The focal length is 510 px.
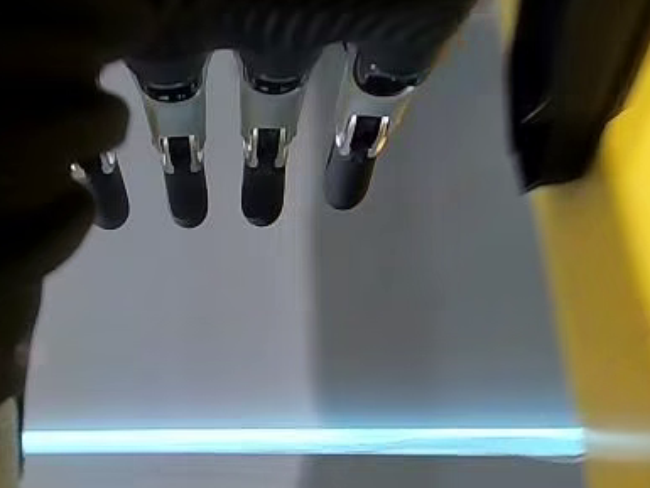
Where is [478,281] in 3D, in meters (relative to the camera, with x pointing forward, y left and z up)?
(0.845, -0.230, -0.061)

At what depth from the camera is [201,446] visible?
82.5cm

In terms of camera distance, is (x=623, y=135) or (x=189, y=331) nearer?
(x=623, y=135)

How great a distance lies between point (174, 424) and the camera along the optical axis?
861 mm

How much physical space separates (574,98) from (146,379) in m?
0.790

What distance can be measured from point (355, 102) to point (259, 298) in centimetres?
80.7

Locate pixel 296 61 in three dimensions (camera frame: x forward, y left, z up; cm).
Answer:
(11.8, 0.7, 3.9)

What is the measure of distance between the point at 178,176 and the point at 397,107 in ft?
0.260

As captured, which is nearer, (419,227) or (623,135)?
(623,135)

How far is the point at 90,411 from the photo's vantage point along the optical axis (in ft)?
2.977

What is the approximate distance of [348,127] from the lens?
0.485ft

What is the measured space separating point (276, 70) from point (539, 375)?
2.469ft

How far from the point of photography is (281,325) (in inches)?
34.93

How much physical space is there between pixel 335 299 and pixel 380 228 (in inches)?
5.73

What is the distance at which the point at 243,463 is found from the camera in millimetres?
796

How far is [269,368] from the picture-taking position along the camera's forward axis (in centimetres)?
86.1

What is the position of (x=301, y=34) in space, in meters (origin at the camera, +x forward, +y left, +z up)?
(0.077, 0.004, 0.029)

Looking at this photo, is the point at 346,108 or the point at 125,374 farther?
the point at 125,374

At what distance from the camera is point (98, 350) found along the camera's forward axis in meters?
0.947

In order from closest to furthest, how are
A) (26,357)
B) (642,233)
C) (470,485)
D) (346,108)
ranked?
(26,357), (346,108), (642,233), (470,485)

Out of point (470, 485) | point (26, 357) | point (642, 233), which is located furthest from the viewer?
point (470, 485)

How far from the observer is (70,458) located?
2.825ft

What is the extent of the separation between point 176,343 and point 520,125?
2.235 feet
